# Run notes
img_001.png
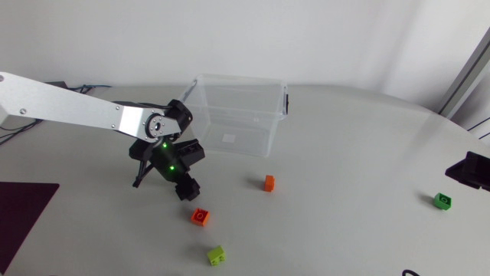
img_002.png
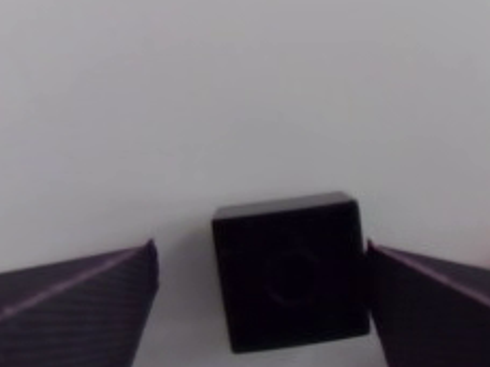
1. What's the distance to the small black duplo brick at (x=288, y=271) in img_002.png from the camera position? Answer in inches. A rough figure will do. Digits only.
4
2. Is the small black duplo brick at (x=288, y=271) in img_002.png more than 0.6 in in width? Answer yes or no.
Yes.
